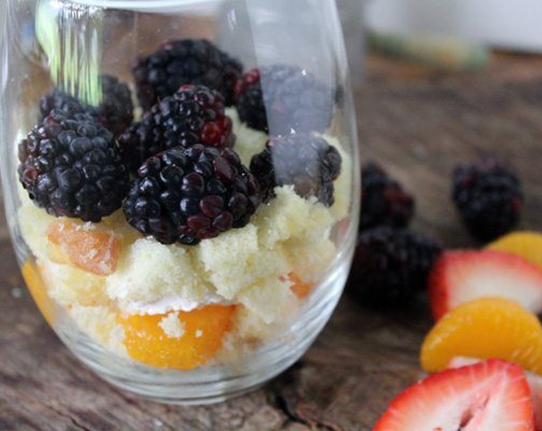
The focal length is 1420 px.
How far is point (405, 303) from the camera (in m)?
0.396
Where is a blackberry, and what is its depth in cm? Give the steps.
Position in the image: (191, 195)
Edges: (123, 207), (256, 183)
Size in the image = √((256 - 123)² + (207 - 183)²) = 135 px
Real size ≈ 2.9 cm
Depth = focal length · real size / size in the image = 1420 · 2.9 / 135 = 30.5 cm
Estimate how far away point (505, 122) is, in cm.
49.2
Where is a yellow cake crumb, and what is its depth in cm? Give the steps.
Position in the image: (155, 274)
Edges: (107, 277), (207, 282)
Size in the image = √((207 - 107)² + (282 - 277)²) = 100 px
Real size ≈ 2.2 cm
Depth = focal length · real size / size in the image = 1420 · 2.2 / 100 = 31.2 cm
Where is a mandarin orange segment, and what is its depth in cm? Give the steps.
Position in the image: (177, 336)
Edges: (125, 344), (230, 327)
Size in the image = √((230 - 125)² + (344 - 327)²) = 106 px
Real size ≈ 2.4 cm
Depth = focal length · real size / size in the image = 1420 · 2.4 / 106 = 32.2 cm
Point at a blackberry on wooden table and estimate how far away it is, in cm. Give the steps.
Position in the image: (391, 265)
Edges: (351, 289), (435, 241)
Size in the image = √((435 - 351)² + (289 - 241)²) = 97 px
Real size ≈ 2.7 cm
Depth = focal length · real size / size in the image = 1420 · 2.7 / 97 = 39.5 cm
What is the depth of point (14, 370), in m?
0.367
